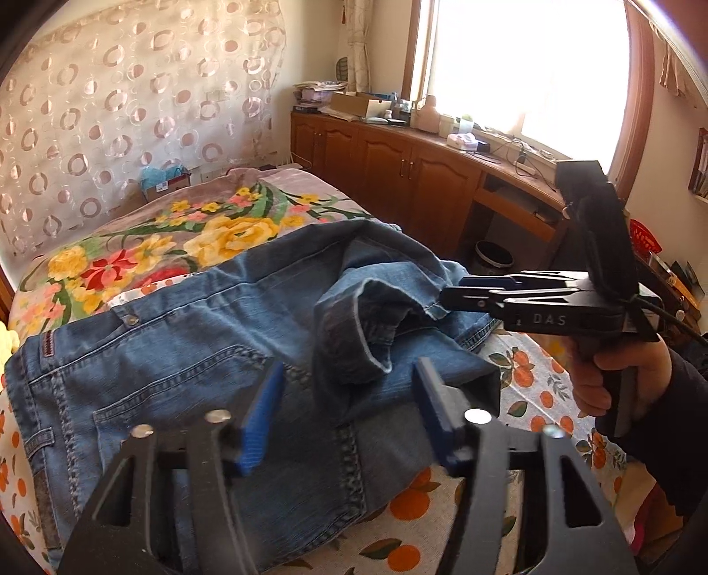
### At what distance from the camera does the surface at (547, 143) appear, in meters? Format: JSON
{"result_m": 0.997}

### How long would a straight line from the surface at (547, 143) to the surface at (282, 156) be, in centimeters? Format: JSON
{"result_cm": 175.4}

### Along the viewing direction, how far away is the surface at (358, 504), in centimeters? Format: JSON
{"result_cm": 11.7}

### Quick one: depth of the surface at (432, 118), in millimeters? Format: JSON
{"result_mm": 1246}

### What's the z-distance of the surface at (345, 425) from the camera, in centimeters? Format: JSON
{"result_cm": 13.2}

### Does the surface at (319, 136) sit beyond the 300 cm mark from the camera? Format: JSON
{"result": false}

